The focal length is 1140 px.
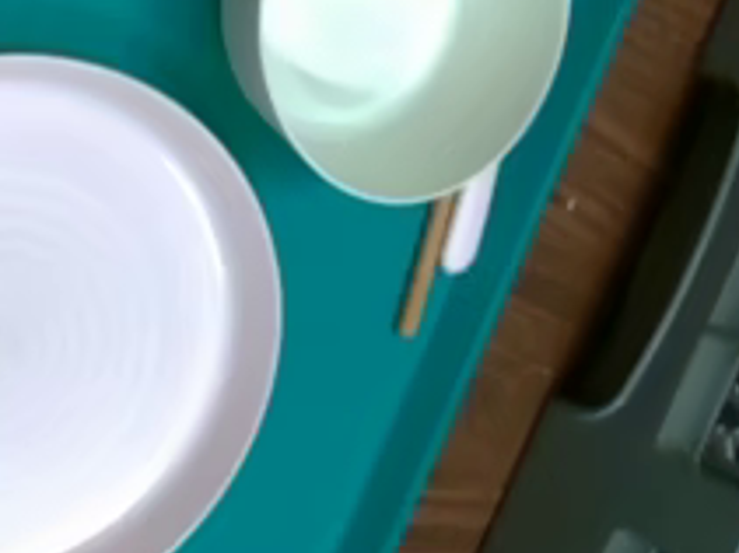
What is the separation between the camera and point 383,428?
0.455 m

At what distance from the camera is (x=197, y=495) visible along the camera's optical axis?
39.0cm

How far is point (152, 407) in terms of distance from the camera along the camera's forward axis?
1.269 feet

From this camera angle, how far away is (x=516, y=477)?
19.99 inches

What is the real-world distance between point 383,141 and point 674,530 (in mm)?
189

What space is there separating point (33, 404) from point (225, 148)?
4.15 inches

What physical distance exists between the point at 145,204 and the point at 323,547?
6.59 inches

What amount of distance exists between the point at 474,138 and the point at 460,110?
0.014 m

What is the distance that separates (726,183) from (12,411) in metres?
0.297

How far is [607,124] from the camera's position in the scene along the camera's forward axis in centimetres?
48.5

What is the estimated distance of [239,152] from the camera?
0.383 meters

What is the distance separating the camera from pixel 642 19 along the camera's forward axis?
48.1cm

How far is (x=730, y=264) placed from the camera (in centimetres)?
47.0

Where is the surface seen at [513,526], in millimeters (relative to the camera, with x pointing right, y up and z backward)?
(59, -107, -502)

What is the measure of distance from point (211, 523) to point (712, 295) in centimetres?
21.7

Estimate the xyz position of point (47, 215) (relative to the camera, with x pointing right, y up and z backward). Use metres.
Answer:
(-0.101, 0.019, -0.345)

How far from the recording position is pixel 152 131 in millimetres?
351

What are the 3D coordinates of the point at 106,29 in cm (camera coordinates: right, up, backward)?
(-8.2, 7.6, -34.2)
